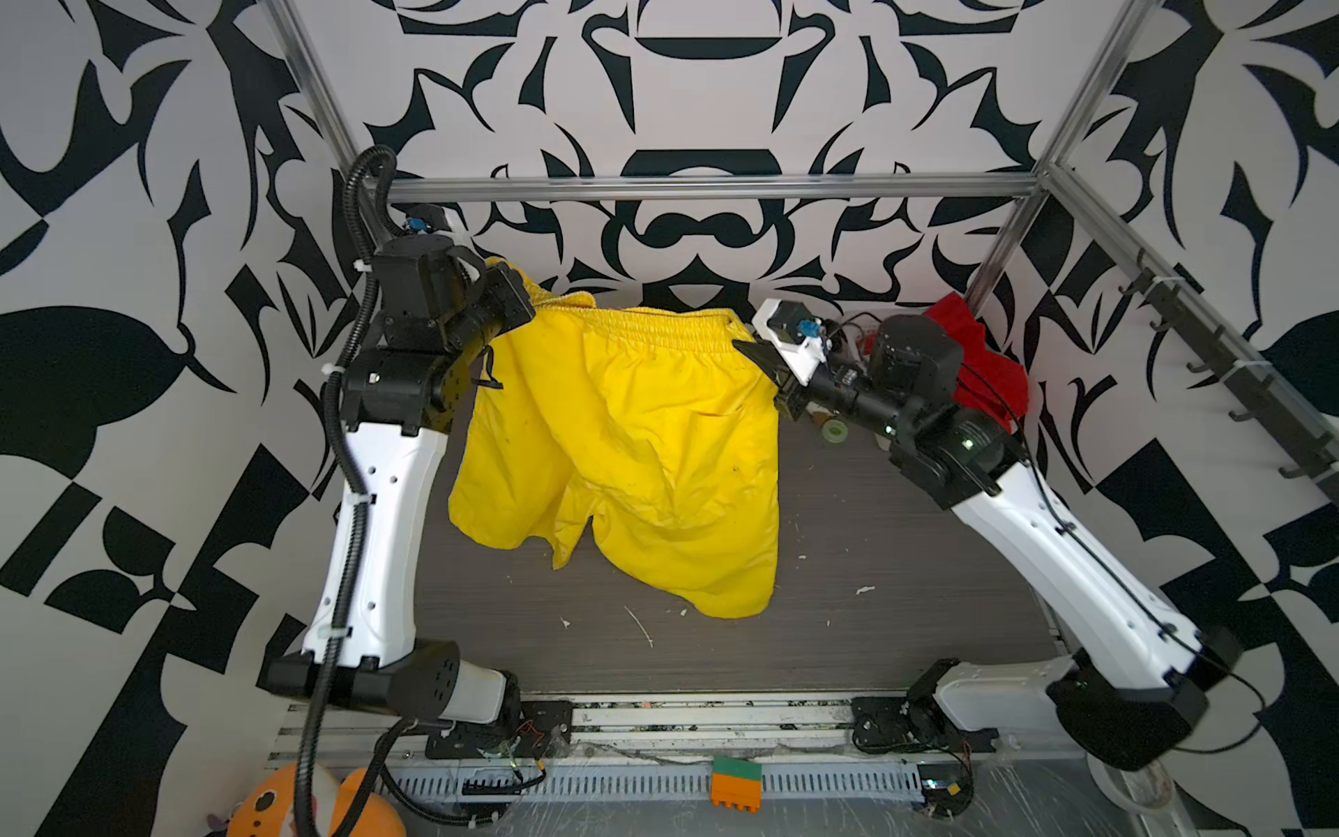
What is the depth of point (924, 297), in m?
1.184
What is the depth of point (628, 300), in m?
1.165
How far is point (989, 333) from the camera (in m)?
1.119
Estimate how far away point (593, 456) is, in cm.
74.6
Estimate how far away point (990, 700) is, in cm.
57.1
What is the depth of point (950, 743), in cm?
69.0
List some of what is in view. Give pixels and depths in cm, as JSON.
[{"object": "green circuit board", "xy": [946, 785], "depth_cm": 72.2}, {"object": "white slotted cable duct", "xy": [676, 779], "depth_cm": 71.7}, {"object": "orange green toy block", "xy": [737, 782], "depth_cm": 70.6}]
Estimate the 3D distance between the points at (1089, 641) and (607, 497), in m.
0.551
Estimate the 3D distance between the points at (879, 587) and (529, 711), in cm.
58.9
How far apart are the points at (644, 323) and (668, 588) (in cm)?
45.5
